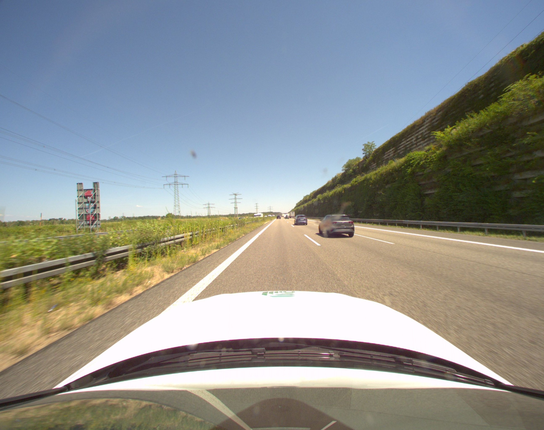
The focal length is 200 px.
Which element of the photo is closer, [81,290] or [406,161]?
[81,290]

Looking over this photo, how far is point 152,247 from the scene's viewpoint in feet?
23.1

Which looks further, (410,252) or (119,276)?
(410,252)

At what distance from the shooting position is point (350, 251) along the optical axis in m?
8.45

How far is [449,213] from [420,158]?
27.5 ft

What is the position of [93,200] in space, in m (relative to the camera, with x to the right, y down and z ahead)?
(-24.13, -1.69, 26.98)

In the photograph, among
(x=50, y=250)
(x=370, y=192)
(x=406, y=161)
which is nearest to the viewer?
(x=50, y=250)

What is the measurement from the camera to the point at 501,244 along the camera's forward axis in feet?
30.0

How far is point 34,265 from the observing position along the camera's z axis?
3.67 meters

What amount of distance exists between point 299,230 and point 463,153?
662 inches

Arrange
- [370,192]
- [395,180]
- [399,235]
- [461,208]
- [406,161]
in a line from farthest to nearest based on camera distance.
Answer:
[370,192] > [395,180] > [406,161] > [461,208] > [399,235]

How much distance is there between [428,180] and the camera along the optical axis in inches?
903

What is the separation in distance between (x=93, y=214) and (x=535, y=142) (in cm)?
4354

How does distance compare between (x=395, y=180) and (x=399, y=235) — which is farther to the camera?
(x=395, y=180)

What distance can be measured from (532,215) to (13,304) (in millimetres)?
22299

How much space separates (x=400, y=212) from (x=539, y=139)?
13730mm

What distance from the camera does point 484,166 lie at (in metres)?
16.1

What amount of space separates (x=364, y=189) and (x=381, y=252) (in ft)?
116

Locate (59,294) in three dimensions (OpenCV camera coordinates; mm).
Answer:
(-3794, 1395, 3562)

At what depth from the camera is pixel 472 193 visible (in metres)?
16.5

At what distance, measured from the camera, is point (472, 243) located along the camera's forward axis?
959cm

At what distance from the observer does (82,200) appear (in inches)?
1069

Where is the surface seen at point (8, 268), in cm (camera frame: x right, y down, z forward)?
(-425, 86, 324)
